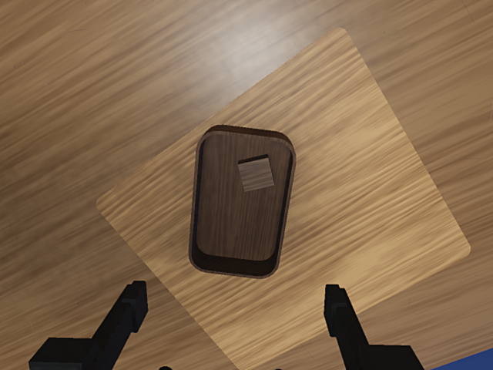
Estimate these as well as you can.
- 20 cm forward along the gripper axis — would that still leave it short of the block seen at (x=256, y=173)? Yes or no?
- no
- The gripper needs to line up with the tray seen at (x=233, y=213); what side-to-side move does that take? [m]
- 0.010 m left
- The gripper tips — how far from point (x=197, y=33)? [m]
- approx. 0.203 m
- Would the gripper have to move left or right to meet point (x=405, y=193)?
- right
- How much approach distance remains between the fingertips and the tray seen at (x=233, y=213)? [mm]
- approx. 150 mm
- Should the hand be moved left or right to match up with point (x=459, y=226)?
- right
